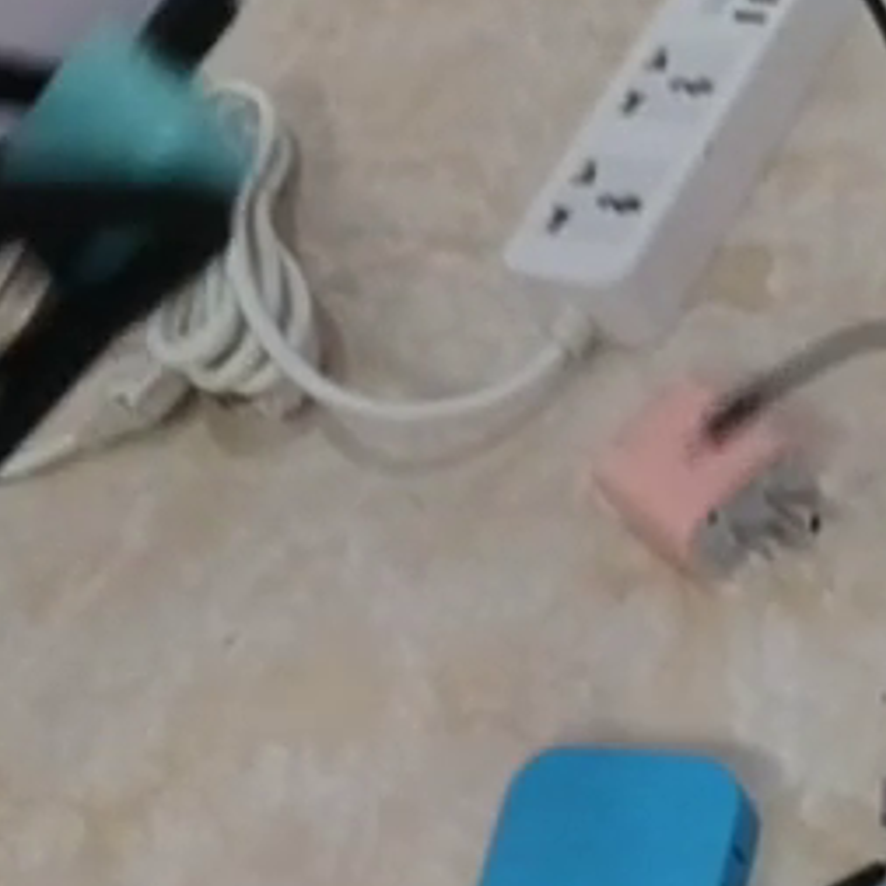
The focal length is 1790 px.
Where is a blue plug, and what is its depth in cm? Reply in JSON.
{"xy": [621, 849], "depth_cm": 43.3}
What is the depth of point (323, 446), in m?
0.58
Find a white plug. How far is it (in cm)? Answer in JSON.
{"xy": [653, 183], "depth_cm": 52.9}
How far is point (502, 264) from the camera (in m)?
0.59
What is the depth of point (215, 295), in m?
0.59
